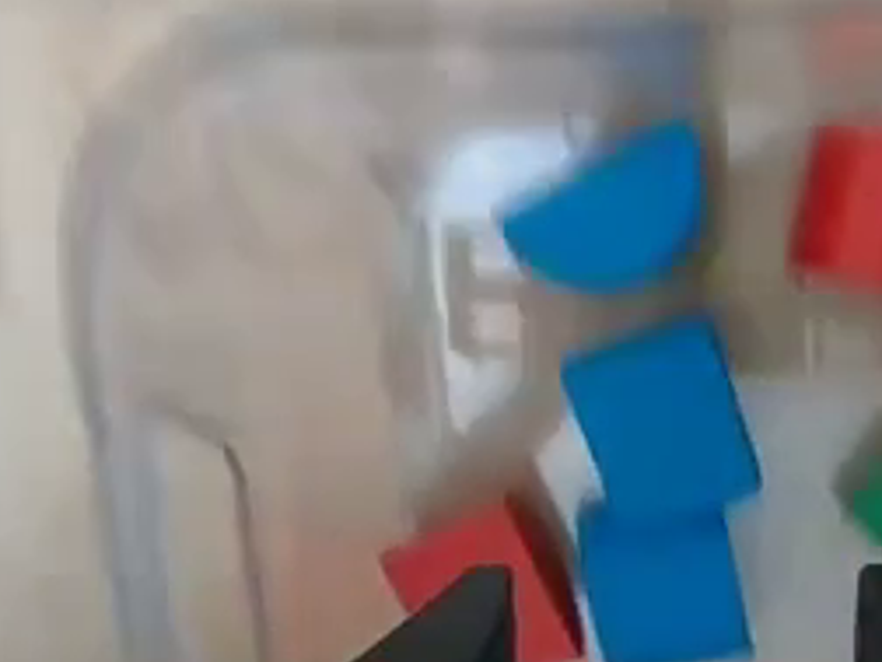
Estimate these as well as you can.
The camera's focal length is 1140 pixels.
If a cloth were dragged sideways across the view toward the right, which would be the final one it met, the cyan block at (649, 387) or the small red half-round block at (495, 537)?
the cyan block
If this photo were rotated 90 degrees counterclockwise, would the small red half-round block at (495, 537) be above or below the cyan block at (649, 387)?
below
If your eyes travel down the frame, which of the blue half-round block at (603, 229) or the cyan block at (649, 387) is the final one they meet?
the cyan block
